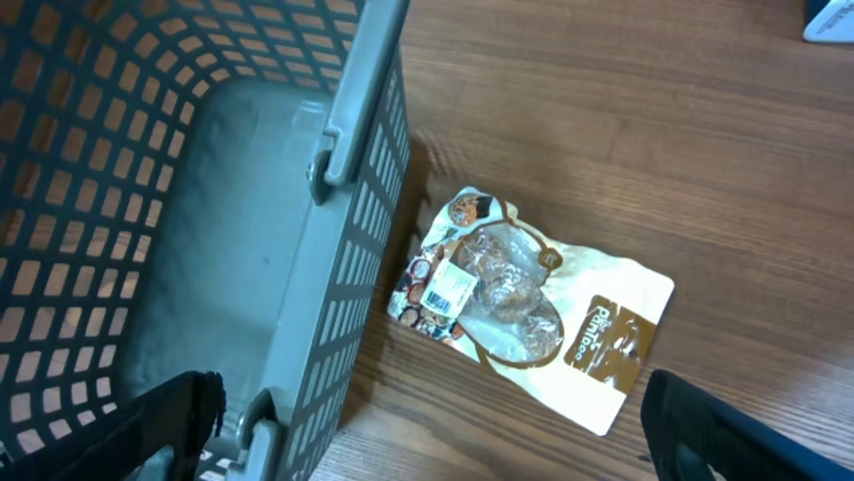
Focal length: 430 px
Would pulling the basket at 191,255 to the right bring it closer to the centre of the photo? yes
Hooking the basket at 191,255 and towing it rightward across the picture would take it which way, away from the centre or toward the centre? toward the centre
